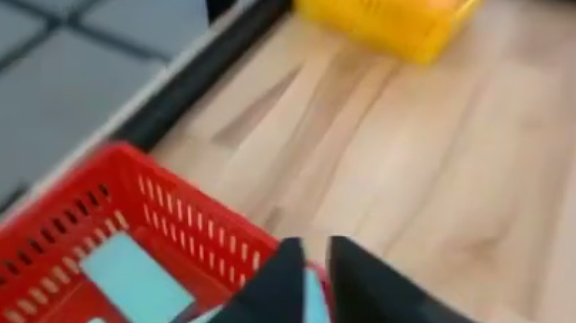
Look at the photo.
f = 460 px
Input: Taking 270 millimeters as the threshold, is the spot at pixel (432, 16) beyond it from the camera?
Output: yep
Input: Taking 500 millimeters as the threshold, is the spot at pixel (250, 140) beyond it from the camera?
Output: nope
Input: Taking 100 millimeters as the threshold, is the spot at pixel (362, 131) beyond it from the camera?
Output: yep
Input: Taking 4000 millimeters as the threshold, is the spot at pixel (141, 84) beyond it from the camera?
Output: nope
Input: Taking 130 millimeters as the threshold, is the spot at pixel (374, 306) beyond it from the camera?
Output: nope
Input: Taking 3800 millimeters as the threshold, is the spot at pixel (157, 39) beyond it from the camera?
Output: nope
